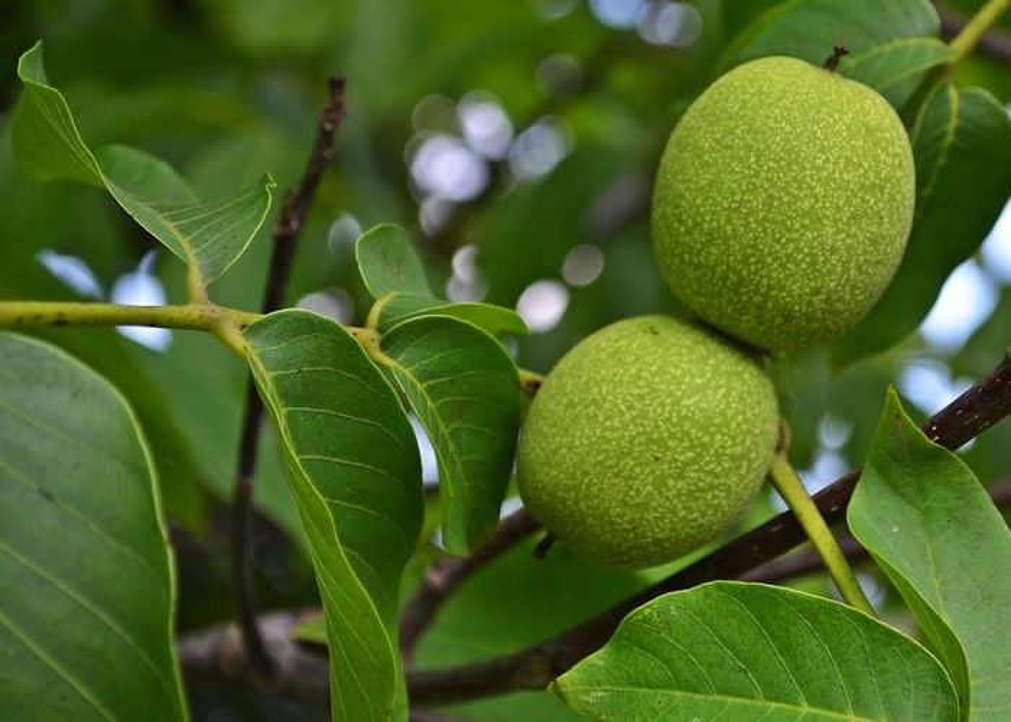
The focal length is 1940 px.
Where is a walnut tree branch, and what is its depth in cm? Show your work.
Pixel: (253, 402)
Edge pixels: (253, 662), (335, 77)
Apparent size = √((335 - 253)² + (662 - 77)²) = 591 px
Physical size ≈ 10.3 cm
Distance from the camera = focal length · physical size / apparent size = 1940 · 10.3 / 591 = 33.8 cm
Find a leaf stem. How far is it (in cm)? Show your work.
Pixel: (818, 533)
Edge pixels: (774, 459), (870, 615)
Apparent size = √((870 - 774)² + (615 - 459)²) = 183 px
Physical size ≈ 2.9 cm
Distance from the camera = focal length · physical size / apparent size = 1940 · 2.9 / 183 = 30.7 cm
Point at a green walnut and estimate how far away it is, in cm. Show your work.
Pixel: (783, 204)
Edge pixels: (748, 342), (826, 62)
Apparent size = √((826 - 748)² + (342 - 62)²) = 291 px
Physical size ≈ 4.8 cm
Distance from the camera = focal length · physical size / apparent size = 1940 · 4.8 / 291 = 32.0 cm
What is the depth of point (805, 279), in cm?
32.1
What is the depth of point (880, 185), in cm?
31.9
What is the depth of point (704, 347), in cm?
32.8
